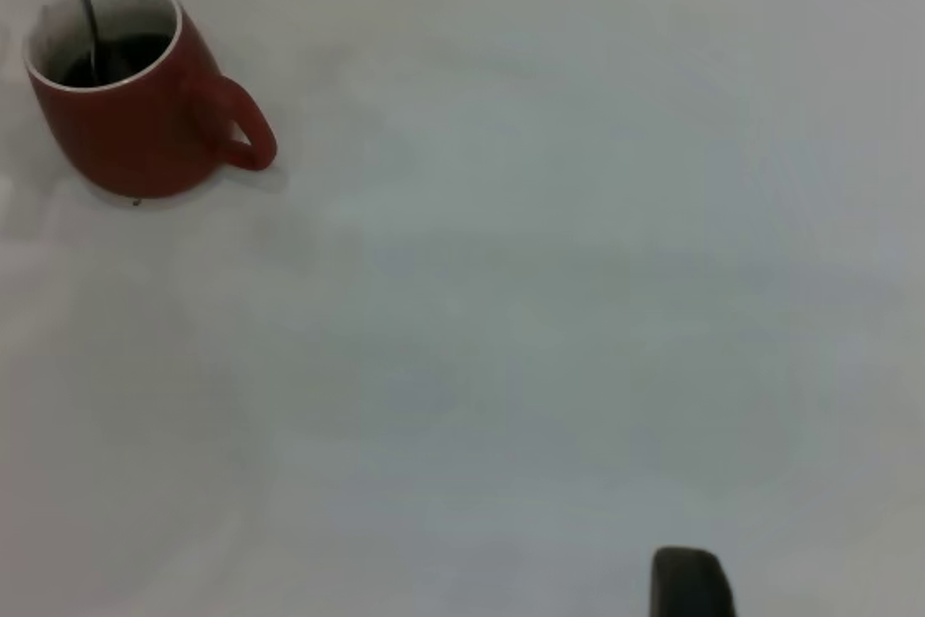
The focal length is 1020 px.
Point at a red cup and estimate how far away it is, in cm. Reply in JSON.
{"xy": [137, 118], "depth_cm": 52.5}
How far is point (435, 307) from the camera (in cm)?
53.8
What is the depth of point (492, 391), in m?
0.514
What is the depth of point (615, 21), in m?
0.634
